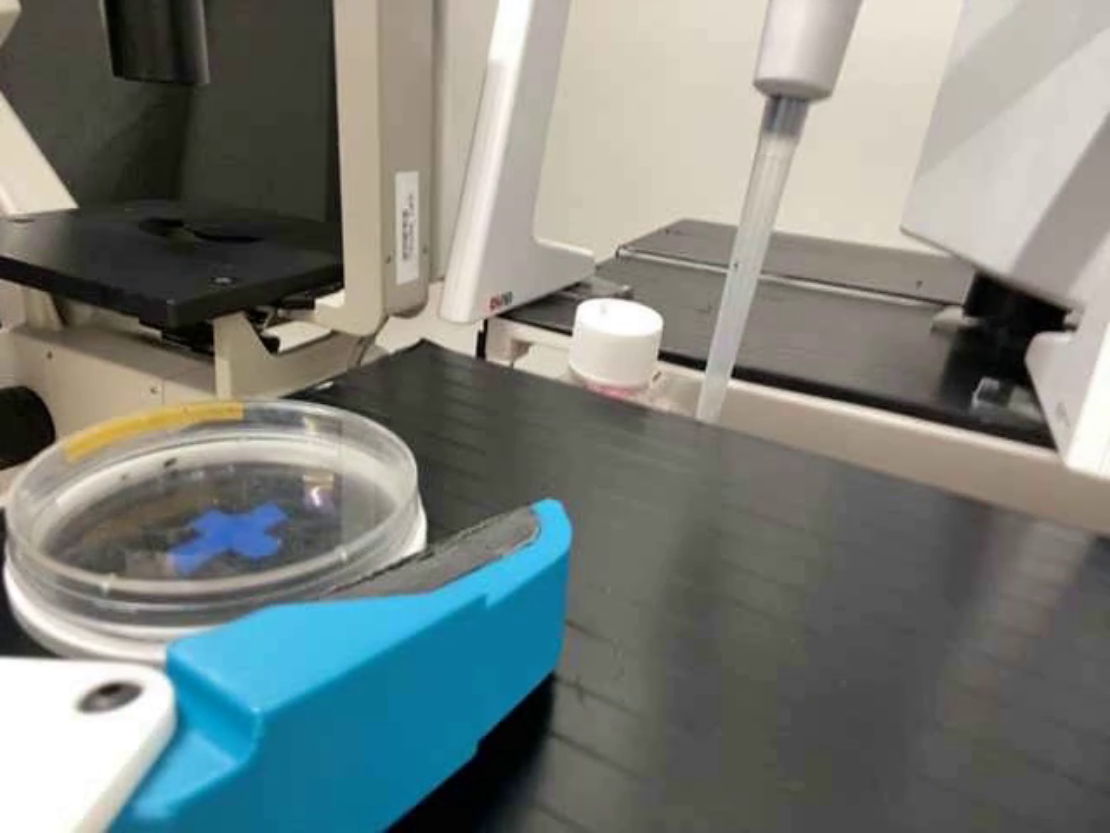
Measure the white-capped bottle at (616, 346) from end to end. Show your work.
Real size ≈ 3.9 cm
Opposite edges: (571, 339), (659, 353)
Size in the image = √((659 - 571)² + (353 - 339)²) = 89 px
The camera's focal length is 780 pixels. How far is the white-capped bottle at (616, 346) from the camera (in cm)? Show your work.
Distance = focal length × real size / size in the image = 780 × 3.9 / 89 = 34.2 cm
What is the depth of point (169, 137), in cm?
100.5
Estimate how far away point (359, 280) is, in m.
0.372
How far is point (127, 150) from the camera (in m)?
0.960
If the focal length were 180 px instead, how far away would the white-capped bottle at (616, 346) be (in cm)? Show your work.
Distance = focal length × real size / size in the image = 180 × 3.9 / 89 = 7.9 cm
